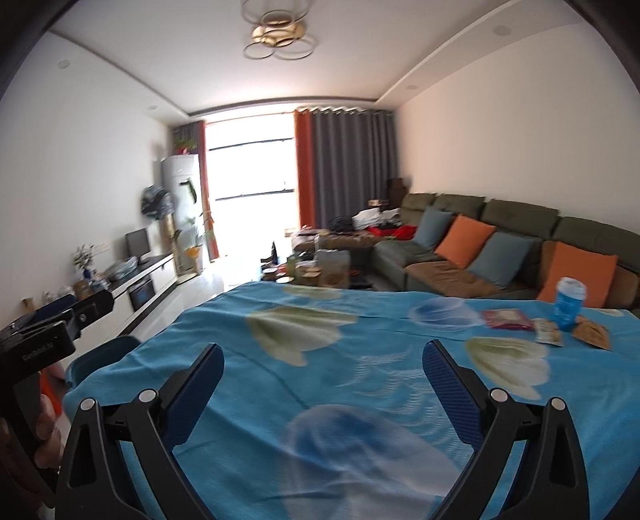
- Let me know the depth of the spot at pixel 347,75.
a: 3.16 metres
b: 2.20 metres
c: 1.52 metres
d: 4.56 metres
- b: 2.20 metres
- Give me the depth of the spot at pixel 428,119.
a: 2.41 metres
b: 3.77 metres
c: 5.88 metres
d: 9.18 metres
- a: 2.41 metres
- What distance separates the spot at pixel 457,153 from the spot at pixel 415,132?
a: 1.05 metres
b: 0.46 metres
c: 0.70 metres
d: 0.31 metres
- a: 1.05 metres
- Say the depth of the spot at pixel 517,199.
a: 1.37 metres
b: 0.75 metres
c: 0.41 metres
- a: 1.37 metres
